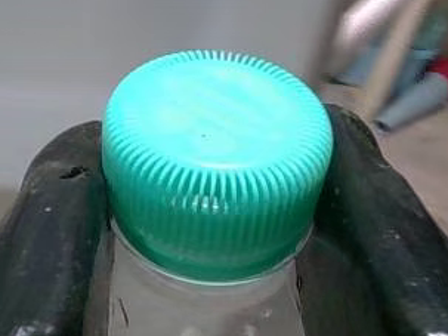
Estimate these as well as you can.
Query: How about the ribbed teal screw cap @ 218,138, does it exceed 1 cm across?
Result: yes
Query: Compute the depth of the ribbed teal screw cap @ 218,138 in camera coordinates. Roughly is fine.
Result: 8 cm
